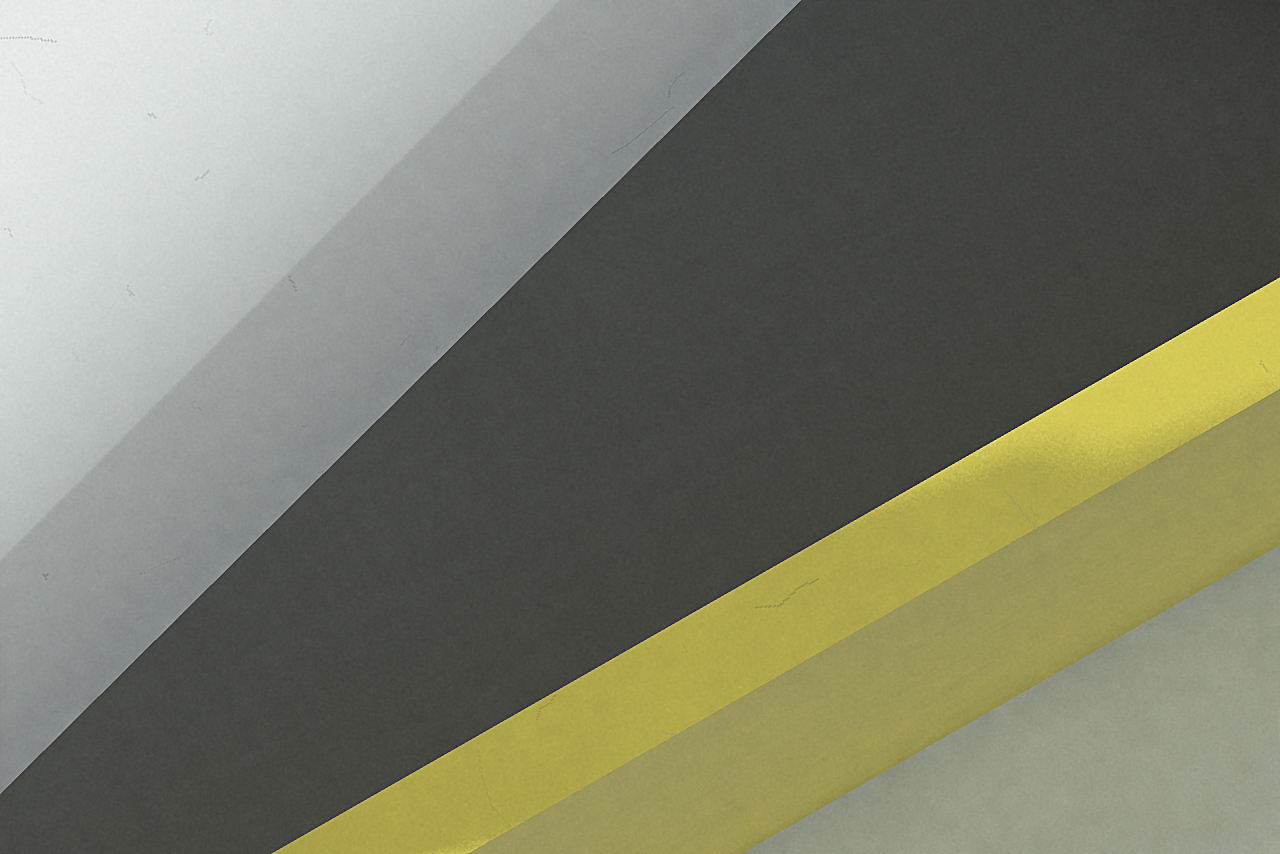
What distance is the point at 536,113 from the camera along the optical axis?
1.708ft

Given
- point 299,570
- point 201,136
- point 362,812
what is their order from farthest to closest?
point 299,570 > point 362,812 > point 201,136

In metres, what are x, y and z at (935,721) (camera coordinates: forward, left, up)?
(1.449, -0.100, -0.100)

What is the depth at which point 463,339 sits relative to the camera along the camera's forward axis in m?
1.010

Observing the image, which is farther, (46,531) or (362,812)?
(362,812)

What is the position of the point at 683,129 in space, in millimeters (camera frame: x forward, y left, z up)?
(1015, -10, 71)

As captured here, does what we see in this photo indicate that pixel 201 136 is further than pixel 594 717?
No

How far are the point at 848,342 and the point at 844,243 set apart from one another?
0.024 metres

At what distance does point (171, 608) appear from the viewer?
1.805 feet

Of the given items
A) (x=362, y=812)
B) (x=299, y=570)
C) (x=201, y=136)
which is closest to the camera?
(x=201, y=136)

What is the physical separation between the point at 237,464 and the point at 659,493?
18.69 inches

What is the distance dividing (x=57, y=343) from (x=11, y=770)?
0.224 ft

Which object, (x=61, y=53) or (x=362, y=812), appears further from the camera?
(x=362, y=812)

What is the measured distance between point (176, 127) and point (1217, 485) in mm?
596

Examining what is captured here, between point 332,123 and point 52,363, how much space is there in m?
0.045

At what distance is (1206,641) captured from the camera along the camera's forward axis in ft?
5.291

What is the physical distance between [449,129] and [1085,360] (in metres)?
0.505

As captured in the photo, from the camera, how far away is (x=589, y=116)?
525 millimetres

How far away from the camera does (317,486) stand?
39.64 inches

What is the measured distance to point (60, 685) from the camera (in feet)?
1.786

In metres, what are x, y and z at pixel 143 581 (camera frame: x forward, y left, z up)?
(0.537, 0.063, -0.019)

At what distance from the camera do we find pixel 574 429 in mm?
1006

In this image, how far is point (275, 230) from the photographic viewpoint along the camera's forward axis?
1.691 ft
